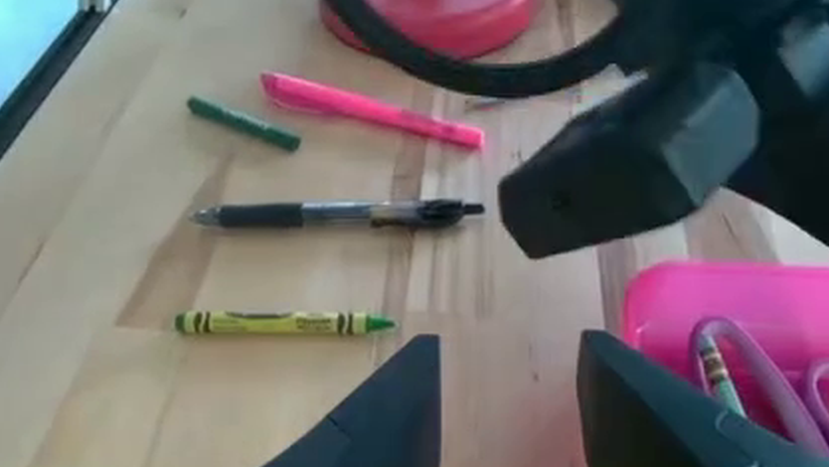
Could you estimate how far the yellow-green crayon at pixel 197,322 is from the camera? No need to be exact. About 0.27 m from the camera.
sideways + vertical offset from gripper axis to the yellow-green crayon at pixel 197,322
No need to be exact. You'd move 0.12 m left and 0.07 m down.
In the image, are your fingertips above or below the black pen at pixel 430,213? The fingertips appear below the black pen at pixel 430,213 in the image.
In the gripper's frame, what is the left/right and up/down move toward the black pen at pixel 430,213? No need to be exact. It's 0.02 m left and 0.04 m down.
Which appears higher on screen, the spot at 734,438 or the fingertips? The fingertips are higher in the shot.
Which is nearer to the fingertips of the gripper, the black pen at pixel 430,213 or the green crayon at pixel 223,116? Should be the black pen.
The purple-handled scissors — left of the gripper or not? No.
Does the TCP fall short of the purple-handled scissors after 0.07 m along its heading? Yes.
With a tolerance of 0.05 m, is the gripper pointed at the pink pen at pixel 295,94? No.
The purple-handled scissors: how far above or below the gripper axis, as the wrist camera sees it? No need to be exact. Target offset 0.09 m down.
